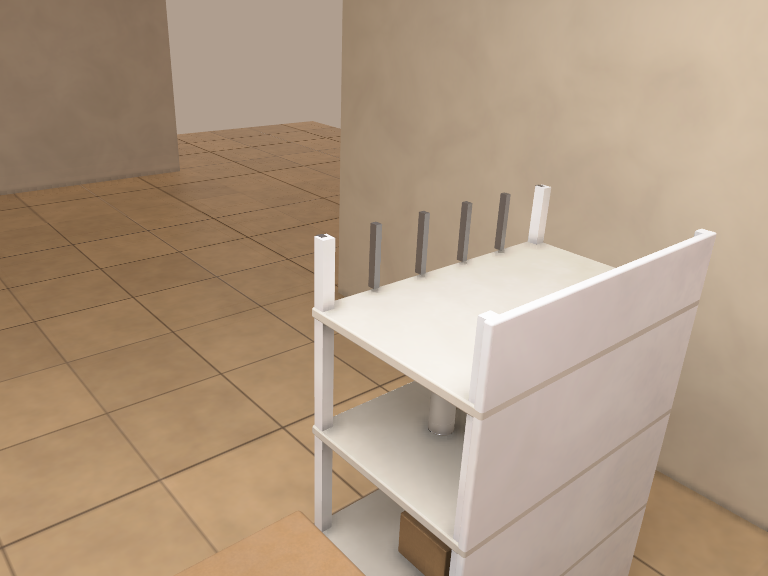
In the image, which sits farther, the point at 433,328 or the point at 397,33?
the point at 397,33

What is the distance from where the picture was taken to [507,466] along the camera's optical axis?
118.9cm

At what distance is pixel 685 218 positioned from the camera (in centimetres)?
215.0

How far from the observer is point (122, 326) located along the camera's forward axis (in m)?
3.310

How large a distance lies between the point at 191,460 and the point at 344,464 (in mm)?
554

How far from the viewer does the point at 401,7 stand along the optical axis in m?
2.888

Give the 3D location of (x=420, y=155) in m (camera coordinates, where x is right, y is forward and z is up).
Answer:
(0.166, 3.016, 0.604)

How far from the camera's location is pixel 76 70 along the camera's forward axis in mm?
5273

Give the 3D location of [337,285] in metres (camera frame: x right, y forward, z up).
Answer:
(-0.273, 3.885, 0.015)

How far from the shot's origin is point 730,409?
2186mm

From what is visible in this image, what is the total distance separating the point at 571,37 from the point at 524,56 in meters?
0.209

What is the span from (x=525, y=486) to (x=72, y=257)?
364.3cm

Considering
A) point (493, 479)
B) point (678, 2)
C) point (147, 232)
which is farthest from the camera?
point (147, 232)

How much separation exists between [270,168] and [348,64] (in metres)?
3.244

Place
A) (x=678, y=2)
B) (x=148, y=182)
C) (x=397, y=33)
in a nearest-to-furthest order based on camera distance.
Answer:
(x=678, y=2)
(x=397, y=33)
(x=148, y=182)

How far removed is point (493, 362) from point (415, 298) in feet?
1.440

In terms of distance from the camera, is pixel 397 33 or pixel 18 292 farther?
pixel 18 292

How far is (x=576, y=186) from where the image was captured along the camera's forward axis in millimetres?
2432

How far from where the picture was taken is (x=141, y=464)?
2.366 m

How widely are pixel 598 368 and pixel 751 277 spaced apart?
40.94 inches

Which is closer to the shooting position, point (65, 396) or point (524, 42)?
point (524, 42)

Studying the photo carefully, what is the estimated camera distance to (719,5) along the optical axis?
6.314ft

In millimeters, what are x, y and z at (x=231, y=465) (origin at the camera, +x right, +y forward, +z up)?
(-549, 2381, -639)
